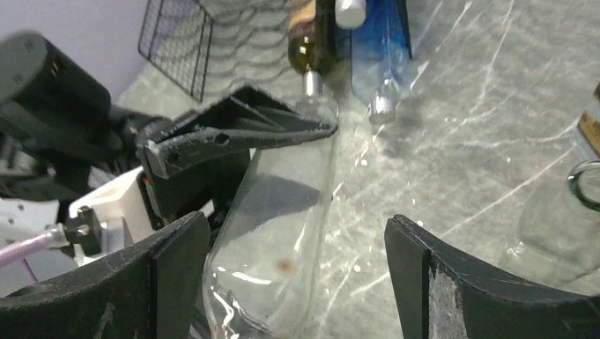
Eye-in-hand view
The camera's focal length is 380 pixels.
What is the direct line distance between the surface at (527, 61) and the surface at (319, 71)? 27.6 cm.
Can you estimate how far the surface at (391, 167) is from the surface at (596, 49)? 29.2 cm.
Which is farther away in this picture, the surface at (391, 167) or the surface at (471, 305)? The surface at (391, 167).
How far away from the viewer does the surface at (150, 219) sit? 26.3 cm.
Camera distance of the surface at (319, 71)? 54.4 cm.
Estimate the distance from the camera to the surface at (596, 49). 46.3 cm.
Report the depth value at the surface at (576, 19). 48.6 cm.
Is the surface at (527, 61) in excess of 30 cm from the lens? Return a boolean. True
